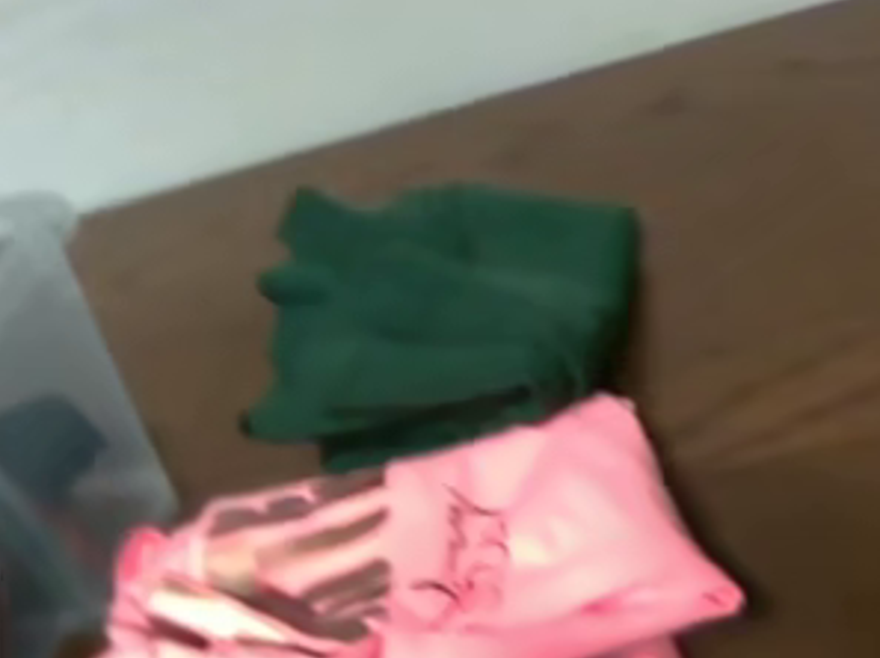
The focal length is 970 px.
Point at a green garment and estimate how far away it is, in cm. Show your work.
Pixel: (451, 294)
Opposite edges: (279, 312), (614, 354)
Apparent span = √((614 - 279)² + (354 - 312)²) = 338 px
Physical span ≈ 13.0 cm
Depth = focal length · physical span / apparent span = 970 · 13.0 / 338 = 37.3 cm
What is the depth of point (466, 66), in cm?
63.0
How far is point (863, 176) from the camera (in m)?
0.435
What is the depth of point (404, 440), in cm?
34.1
